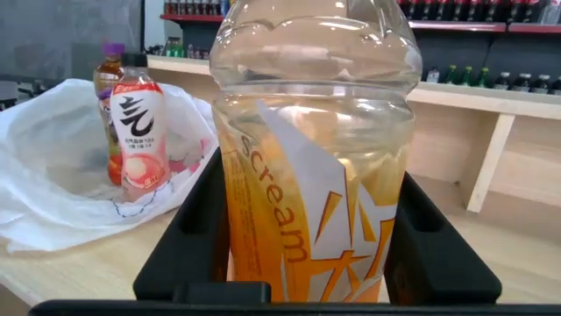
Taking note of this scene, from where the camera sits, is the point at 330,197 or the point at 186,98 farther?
the point at 186,98

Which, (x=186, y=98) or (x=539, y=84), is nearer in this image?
(x=186, y=98)

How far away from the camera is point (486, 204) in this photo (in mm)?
497

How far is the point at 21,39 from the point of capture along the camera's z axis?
2.252 feet

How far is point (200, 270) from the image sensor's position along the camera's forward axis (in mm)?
70

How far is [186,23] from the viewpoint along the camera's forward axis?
2.327 m

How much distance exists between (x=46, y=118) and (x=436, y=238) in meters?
0.547

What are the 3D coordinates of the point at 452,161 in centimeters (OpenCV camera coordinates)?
(32.8, 0.6, 55.2)

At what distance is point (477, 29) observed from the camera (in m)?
1.634

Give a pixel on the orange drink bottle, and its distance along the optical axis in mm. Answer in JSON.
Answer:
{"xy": [316, 175], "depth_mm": 75}

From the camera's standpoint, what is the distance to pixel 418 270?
74 millimetres

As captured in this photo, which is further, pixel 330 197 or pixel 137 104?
pixel 137 104

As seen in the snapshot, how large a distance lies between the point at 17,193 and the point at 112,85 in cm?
18.4

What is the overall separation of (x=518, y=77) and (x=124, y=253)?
2.102m

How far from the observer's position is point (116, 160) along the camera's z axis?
468 mm

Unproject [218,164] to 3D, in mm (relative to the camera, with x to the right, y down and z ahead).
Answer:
(-23, 2, 108)

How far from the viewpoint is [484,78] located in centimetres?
170.1

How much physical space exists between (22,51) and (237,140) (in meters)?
0.894
